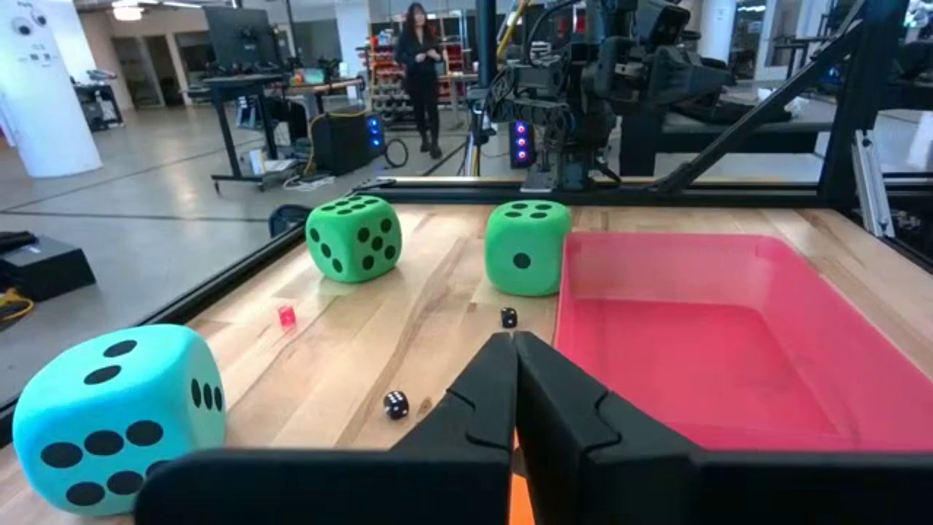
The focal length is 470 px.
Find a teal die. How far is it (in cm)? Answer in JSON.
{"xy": [121, 403], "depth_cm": 24.3}
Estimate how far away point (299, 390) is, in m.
0.363
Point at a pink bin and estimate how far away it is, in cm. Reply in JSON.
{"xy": [704, 321], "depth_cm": 41.5}
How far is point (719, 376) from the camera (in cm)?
34.6
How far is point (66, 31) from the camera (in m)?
4.885
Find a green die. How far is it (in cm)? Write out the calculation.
Position in the image: (352, 226)
Edge pixels: (310, 254), (399, 224)
Apparent span = √((399 − 310)² + (254 − 224)²) = 94 px
Physical span ≈ 10.6 cm
Depth = focal length × physical span ÷ apparent span = 470 × 10.6 ÷ 94 = 53.0 cm
